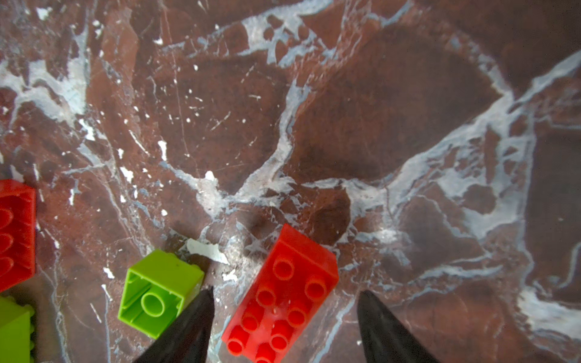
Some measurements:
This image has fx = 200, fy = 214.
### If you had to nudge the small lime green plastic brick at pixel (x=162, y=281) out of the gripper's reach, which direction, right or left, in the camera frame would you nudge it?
Left

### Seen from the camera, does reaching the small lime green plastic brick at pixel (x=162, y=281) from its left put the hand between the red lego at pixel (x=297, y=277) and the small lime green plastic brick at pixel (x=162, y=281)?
No

